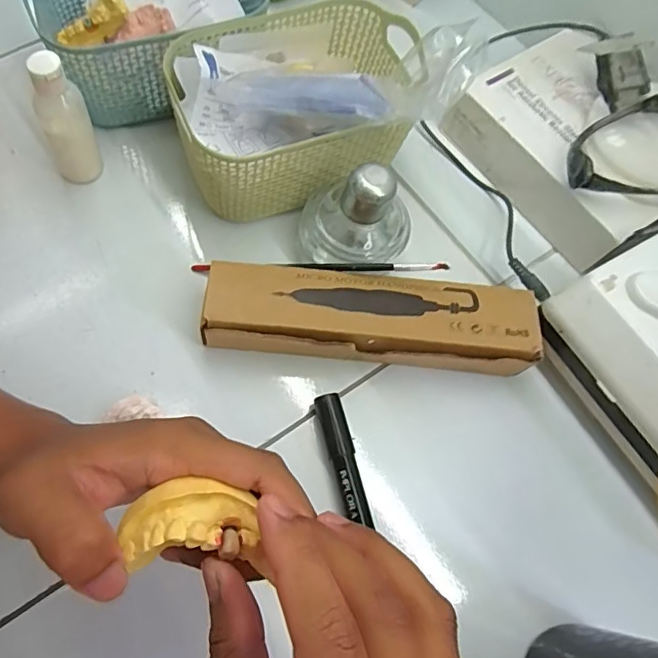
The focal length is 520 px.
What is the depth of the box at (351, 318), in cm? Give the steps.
Edge pixels: (202, 303), (542, 338)
True size ~ 22.9 cm
Size in pixels = sqrt((542 - 202)**2 + (338 - 303)**2) = 342 px
Distance = focal length * true size / size in pixels = 520 * 22.9 / 342 = 34.8 cm
